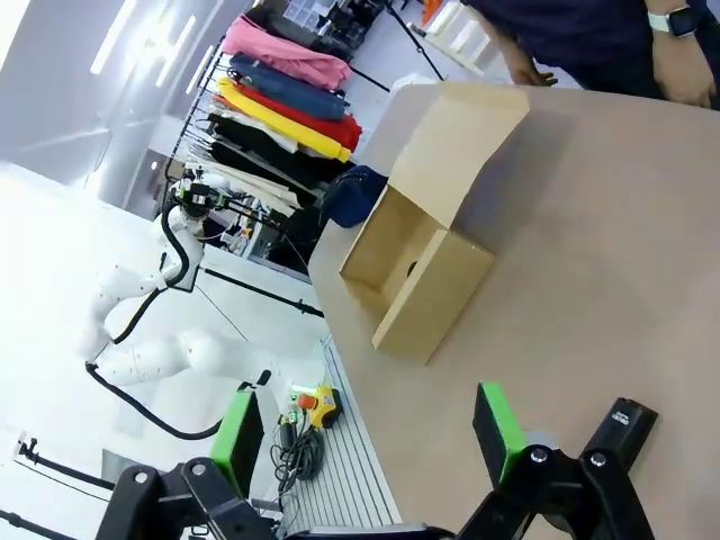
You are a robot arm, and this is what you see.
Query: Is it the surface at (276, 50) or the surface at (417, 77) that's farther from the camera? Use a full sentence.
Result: Of the surface at (276, 50) and the surface at (417, 77), the more distant from the viewpoint is the surface at (276, 50).
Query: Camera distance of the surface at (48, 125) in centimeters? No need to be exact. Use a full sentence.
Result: The surface at (48, 125) is at a depth of 217 centimeters.
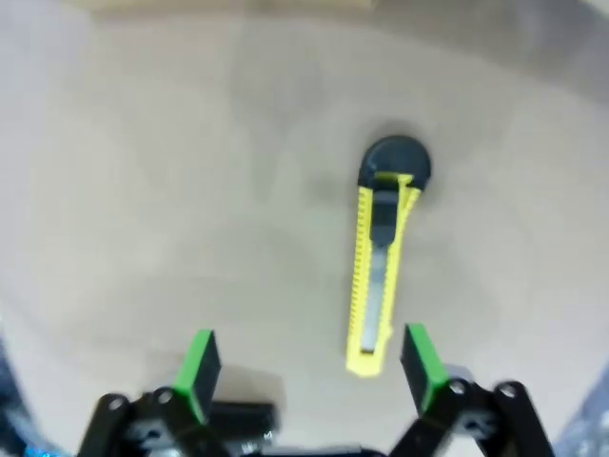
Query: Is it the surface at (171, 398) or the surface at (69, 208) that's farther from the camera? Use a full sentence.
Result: Of the surface at (171, 398) and the surface at (69, 208), the more distant from the viewpoint is the surface at (69, 208).
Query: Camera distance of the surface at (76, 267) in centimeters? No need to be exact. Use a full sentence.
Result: The surface at (76, 267) is at a depth of 22 centimeters.
